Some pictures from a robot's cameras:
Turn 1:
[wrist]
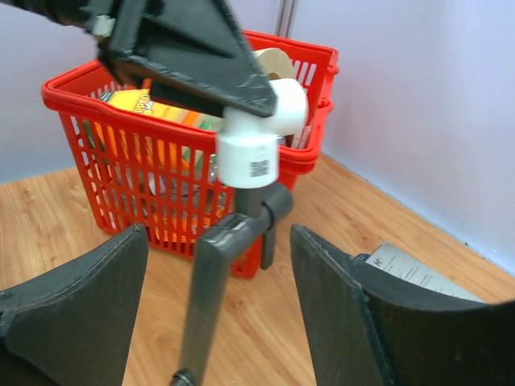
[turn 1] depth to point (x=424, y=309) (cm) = 6
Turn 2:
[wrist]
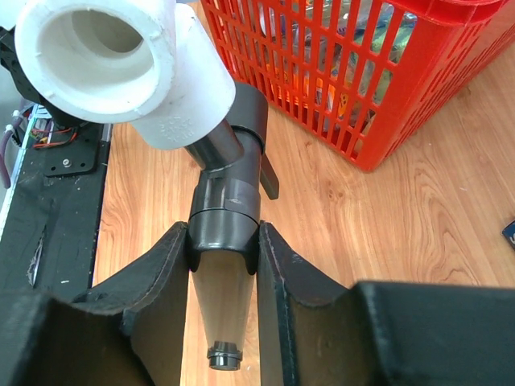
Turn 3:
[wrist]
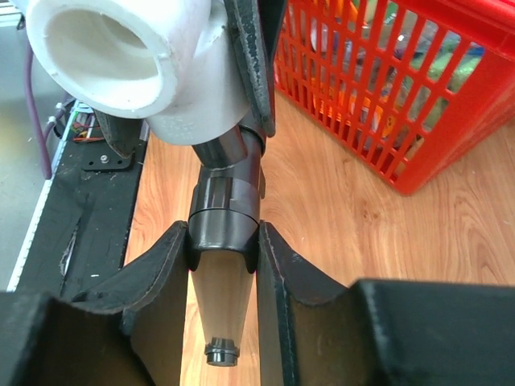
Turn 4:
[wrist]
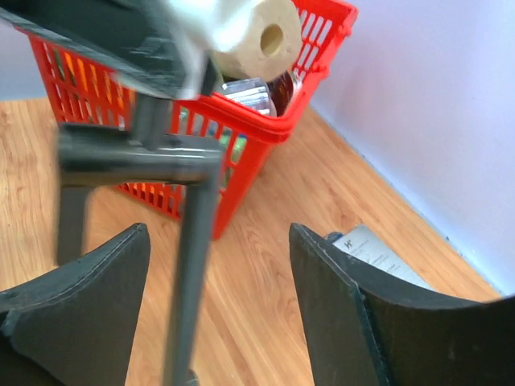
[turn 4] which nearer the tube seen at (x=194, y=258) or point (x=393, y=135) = tube seen at (x=194, y=258)
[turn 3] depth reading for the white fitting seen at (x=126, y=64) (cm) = 8
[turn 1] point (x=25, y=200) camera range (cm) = 54
